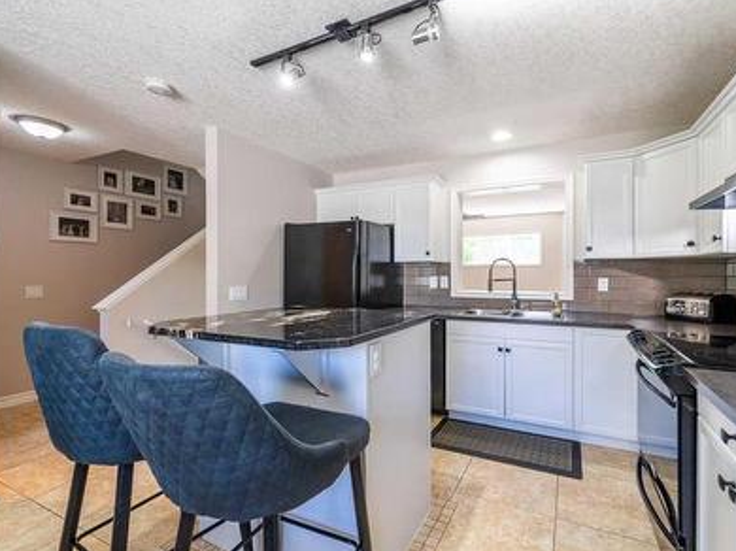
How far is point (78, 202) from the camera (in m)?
3.83
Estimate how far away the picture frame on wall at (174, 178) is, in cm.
469.9
